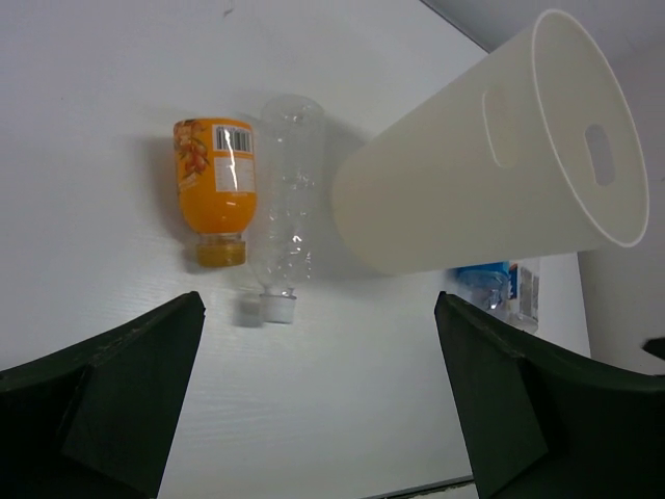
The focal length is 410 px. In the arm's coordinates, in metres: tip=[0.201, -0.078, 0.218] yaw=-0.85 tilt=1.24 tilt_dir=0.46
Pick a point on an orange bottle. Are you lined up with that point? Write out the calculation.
Orange bottle: pixel (213, 146)
Spot straight below the gripper: (160, 338)
Offset right in the image ~ 0.005 m
Offset up in the image ~ 0.136 m
Image right, in the arm's axes = (cos(yaw), sin(yaw)) = (cos(-0.85), sin(-0.85)) = (0.660, -0.751)
Image up, in the arm's axes = (-sin(yaw), cos(yaw)) = (0.751, 0.660)
Move = offset right * image right + offset up * image up = 0.005 * (0.660, -0.751) + 0.136 * (0.751, 0.660) = (0.105, 0.086) m
Goal = tip + move = (0.201, -0.078) + (0.105, 0.086) = (0.306, 0.008) m
Distance to move = sqrt(0.105**2 + 0.086**2) = 0.136 m
Lined up (within 0.02 m)? 0.136 >= 0.02, so no
